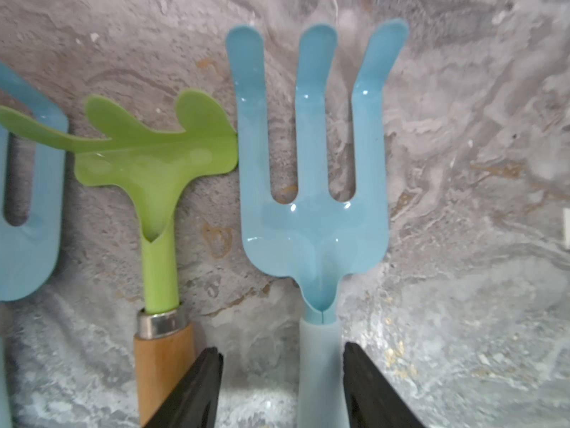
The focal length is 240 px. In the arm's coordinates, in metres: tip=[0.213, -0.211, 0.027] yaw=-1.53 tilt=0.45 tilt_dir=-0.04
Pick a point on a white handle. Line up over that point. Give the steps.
White handle: pixel (321, 407)
Going straight down, the gripper lands at: (280, 334)
Error right in the image ≈ 0.016 m
Error up in the image ≈ -0.021 m
Image right, in the arm's axes = (cos(yaw), sin(yaw)) = (cos(-1.53), sin(-1.53)) = (0.041, -0.999)
Image up, in the arm's axes = (-sin(yaw), cos(yaw)) = (0.999, 0.041)
Move = error right × image right + error up × image up = 0.016 × (0.041, -0.999) + (-0.021) × (0.999, 0.041) = (-0.020, -0.017) m
Goal = tip + move = (0.213, -0.211) + (-0.020, -0.017) = (0.193, -0.228) m
Length of the move = √((-0.020)² + (-0.017)²) = 0.026 m
Lined up before moving (within 0.02 m)? 0.026 ≥ 0.02, so no
